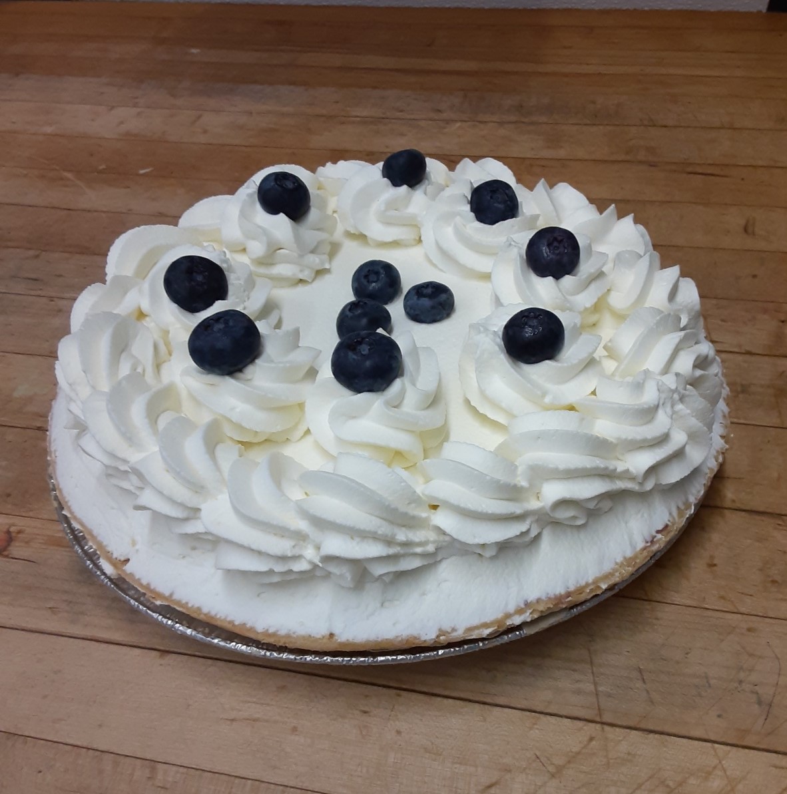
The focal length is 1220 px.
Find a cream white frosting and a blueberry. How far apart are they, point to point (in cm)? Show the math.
Cream white frosting: at (309, 422), depth ~ 39.4 cm
Blueberry: at (225, 342), depth ~ 38.9 cm
Difference in the image plane ~ 3.7 cm
Depth difference = 39.4 - 38.9 = 0.5 cm
Distance = sqrt(difference in the image plane**2 + depth difference**2) = sqrt(3.7**2 + 0.5**2) = 3.7 cm
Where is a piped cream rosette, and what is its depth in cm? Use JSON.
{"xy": [267, 230], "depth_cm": 45.1}
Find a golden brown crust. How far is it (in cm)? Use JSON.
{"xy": [416, 642], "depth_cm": 37.9}
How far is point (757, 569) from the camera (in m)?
0.437
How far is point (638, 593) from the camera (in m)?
0.432
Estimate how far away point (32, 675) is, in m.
0.427
